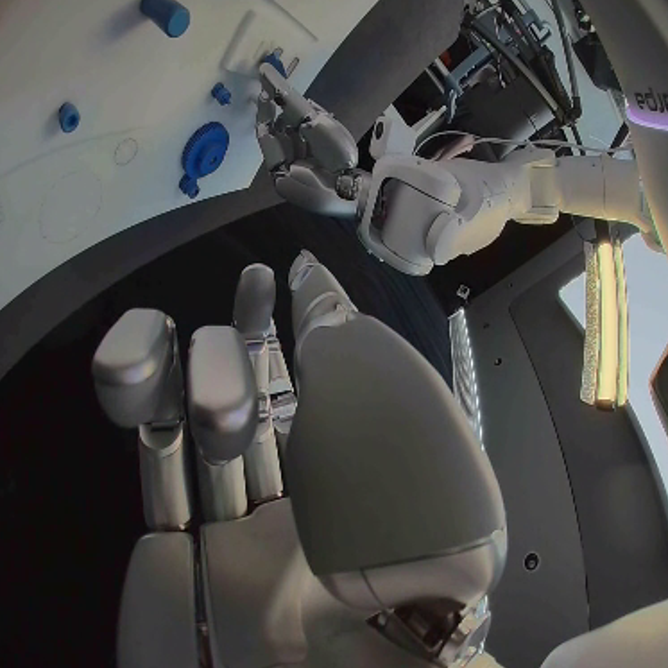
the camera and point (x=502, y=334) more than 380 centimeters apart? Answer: nope
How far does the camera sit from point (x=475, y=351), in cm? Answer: 200 centimeters
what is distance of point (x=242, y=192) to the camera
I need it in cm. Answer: 40 centimeters
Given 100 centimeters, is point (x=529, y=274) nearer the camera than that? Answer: nope
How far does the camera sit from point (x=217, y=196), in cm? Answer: 34 centimeters
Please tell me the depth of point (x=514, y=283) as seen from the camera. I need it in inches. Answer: 86 inches
